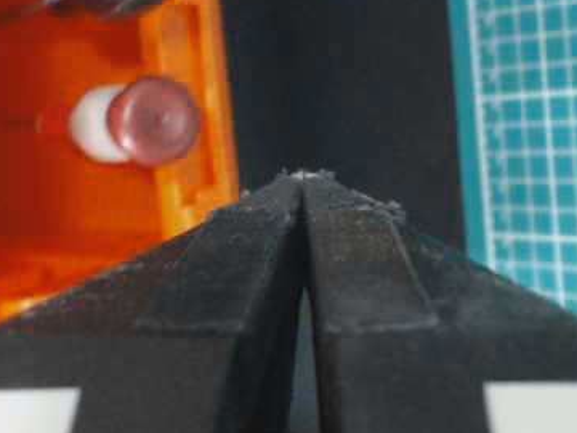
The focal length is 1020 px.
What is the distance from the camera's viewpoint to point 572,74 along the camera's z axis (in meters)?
0.334

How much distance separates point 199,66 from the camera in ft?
0.831

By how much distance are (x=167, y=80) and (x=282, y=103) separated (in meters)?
0.234

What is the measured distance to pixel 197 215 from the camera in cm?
25.0

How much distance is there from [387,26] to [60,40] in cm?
12.9

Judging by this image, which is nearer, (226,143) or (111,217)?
(226,143)

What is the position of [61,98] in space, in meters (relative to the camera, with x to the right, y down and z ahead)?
(-0.077, -0.040, 0.346)

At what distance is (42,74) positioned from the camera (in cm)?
35.2

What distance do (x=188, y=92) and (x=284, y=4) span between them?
0.756 feet

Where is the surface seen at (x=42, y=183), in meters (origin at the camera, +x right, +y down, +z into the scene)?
(-0.086, -0.012, 0.361)

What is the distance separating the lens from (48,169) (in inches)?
14.01

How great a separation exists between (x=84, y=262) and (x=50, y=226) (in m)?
0.082

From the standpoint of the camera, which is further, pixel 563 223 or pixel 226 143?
pixel 563 223

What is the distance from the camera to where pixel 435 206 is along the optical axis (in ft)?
1.287

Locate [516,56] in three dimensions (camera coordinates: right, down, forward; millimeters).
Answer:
(79, -55, 350)

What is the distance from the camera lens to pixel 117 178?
32.6 cm

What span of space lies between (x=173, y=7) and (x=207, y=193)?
0.046 metres

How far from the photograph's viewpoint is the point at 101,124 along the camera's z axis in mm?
235

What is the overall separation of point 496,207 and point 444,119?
40 mm

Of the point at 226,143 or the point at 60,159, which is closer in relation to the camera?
the point at 226,143

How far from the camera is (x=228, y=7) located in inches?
18.61
